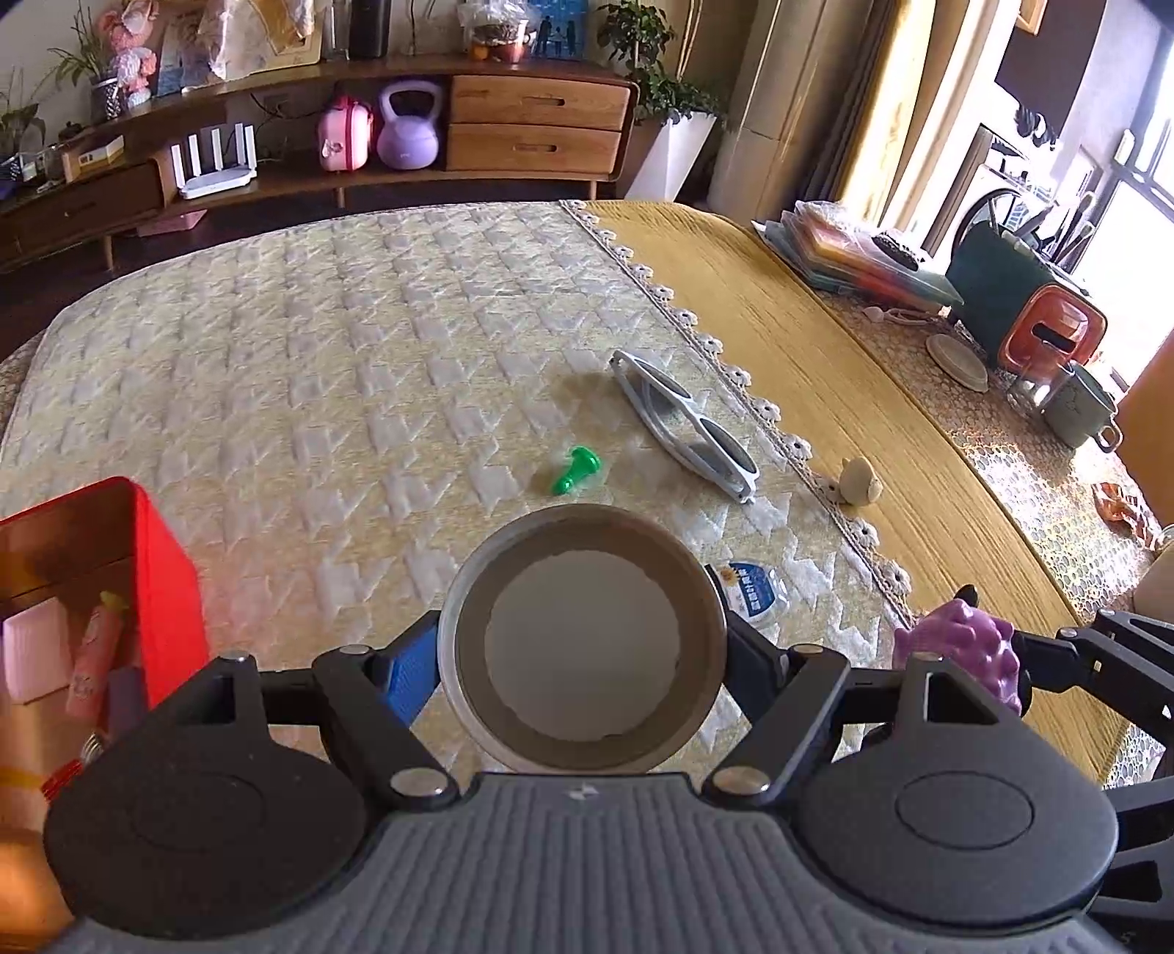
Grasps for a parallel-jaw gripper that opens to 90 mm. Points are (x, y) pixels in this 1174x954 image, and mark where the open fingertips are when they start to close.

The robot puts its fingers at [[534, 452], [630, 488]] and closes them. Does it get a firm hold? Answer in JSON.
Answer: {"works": true}

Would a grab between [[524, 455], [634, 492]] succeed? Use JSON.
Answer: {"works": true}

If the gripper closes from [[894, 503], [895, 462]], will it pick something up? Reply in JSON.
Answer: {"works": false, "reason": "misses"}

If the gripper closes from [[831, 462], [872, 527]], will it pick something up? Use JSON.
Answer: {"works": true}

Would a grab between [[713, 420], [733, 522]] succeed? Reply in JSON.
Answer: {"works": true}

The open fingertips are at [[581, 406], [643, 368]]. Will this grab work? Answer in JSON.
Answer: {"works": false, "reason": "off_balance"}

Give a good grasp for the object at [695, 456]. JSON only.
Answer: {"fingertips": [[679, 476], [729, 425]]}

